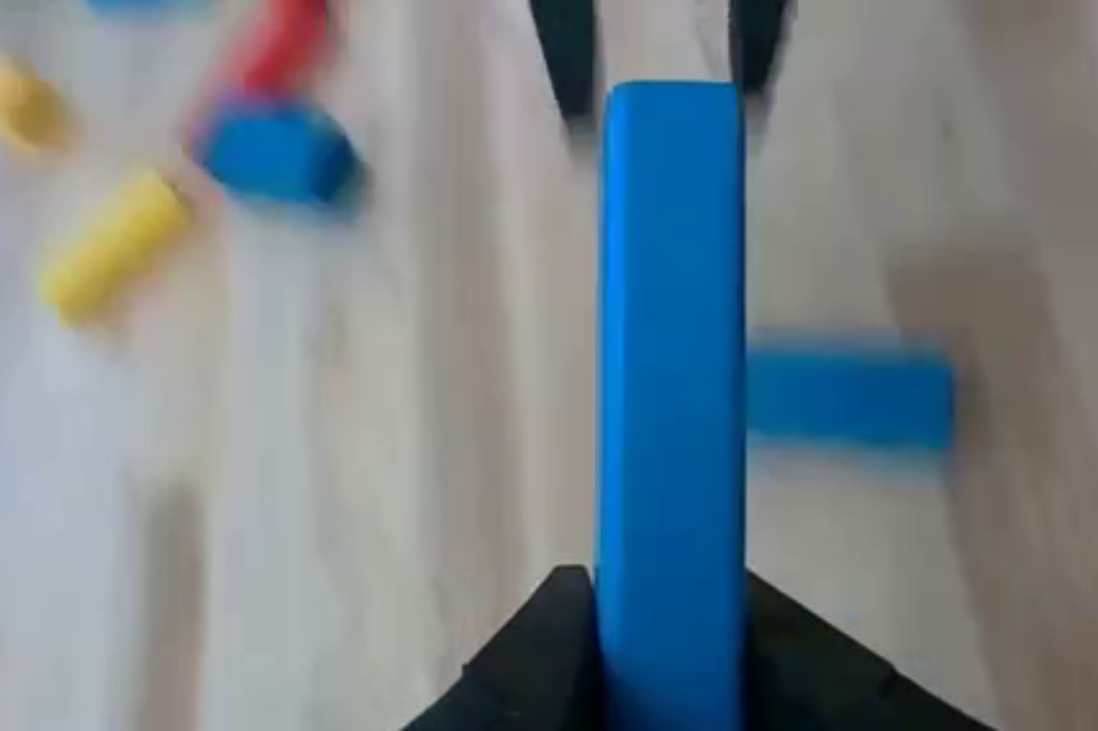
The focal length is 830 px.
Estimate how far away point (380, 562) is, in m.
0.30
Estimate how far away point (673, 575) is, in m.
0.08
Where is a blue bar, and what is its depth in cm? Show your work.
Location: (668, 434)
Opposite edges: (602, 450), (746, 452)
Span in pixels = sqrt((746 - 602)**2 + (452 - 450)**2) = 144 px
Actual span ~ 1.5 cm
Distance from the camera = focal length * actual span / span in pixels = 830 * 1.5 / 144 = 8.6 cm
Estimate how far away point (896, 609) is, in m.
0.25
